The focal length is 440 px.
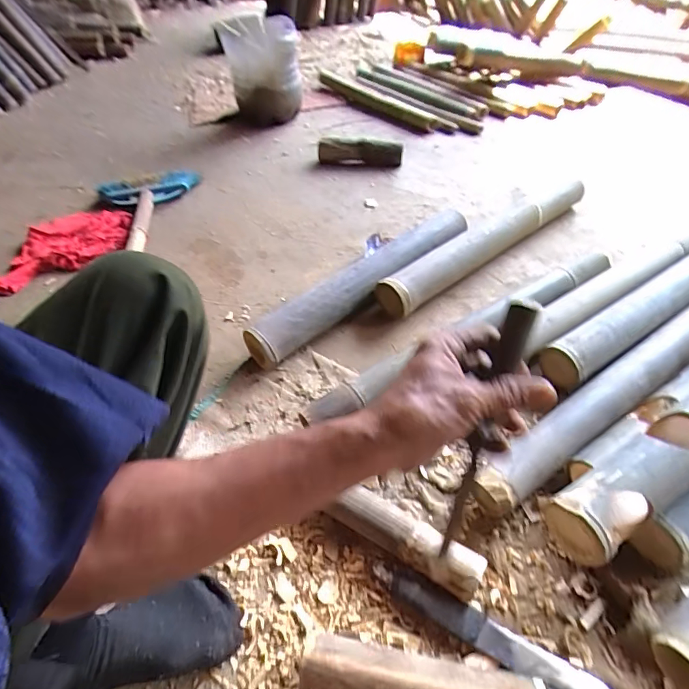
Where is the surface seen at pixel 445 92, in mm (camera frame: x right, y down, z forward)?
(320, -799, 1392)

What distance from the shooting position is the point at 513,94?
4.654 ft

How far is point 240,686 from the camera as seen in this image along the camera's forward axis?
46.1cm

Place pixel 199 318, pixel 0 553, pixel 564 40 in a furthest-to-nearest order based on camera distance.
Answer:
pixel 564 40 > pixel 199 318 > pixel 0 553

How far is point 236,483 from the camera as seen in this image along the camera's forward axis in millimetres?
295

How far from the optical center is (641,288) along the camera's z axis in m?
0.756

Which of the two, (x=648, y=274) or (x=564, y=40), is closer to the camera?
(x=648, y=274)

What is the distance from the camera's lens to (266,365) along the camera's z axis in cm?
73.9

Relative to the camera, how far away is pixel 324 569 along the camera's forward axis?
52.7 cm

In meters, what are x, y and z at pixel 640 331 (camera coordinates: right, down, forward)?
(0.469, -0.021, 0.694)

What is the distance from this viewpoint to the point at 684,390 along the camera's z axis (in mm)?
571

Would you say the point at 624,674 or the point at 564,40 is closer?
the point at 624,674

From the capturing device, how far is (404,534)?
508 millimetres

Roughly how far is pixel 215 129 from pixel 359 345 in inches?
41.75

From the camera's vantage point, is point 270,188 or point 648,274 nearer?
point 648,274

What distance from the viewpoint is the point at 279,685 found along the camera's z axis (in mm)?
457

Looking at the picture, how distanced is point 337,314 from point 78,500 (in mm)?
564

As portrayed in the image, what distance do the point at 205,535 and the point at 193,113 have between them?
1602mm

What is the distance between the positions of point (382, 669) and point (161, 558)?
268 millimetres

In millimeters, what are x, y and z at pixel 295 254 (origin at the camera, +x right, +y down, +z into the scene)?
(-113, -208, 1006)

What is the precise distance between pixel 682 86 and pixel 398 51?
3.437 feet

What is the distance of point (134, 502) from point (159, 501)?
16 millimetres

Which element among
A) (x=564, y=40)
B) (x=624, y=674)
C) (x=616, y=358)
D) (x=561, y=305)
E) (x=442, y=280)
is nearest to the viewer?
(x=624, y=674)
